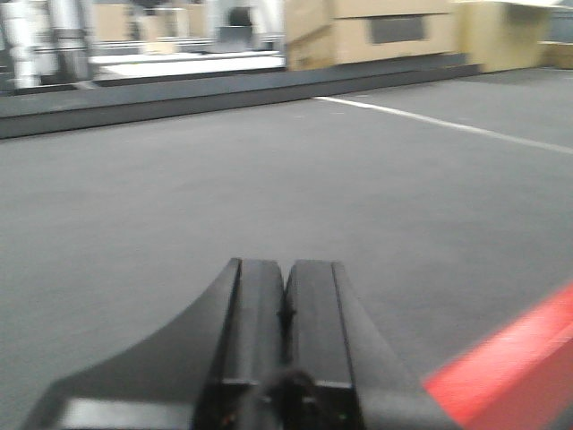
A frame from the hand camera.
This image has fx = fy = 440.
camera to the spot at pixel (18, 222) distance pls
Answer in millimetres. The camera is 530 mm from the spot at pixel (18, 222).
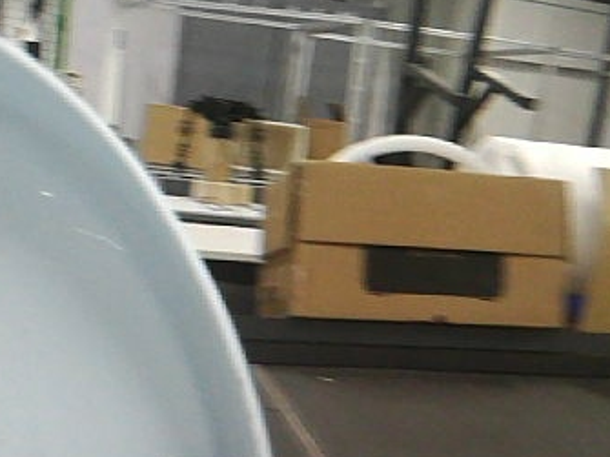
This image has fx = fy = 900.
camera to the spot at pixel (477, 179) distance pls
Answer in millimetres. The camera is 1415 mm from the spot at pixel (477, 179).
